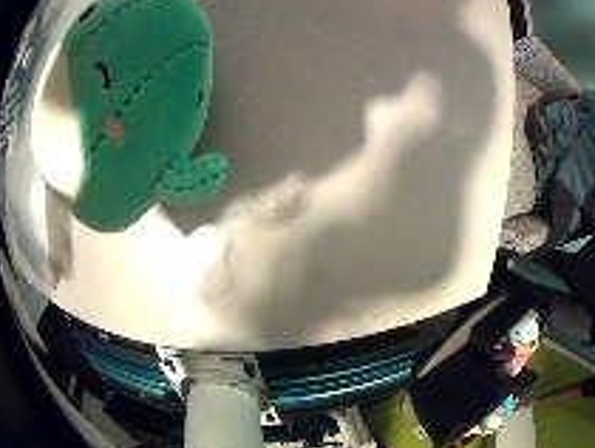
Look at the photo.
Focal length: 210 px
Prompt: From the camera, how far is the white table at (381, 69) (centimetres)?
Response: approx. 13.4 centimetres

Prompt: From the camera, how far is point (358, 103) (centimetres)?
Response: approx. 14.3 centimetres

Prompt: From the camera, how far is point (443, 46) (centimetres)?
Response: approx. 12.5 centimetres

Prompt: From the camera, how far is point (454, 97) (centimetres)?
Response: approx. 14.2 centimetres

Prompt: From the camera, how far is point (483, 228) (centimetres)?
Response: approx. 19.0 centimetres

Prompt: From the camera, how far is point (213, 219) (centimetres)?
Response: approx. 16.2 centimetres

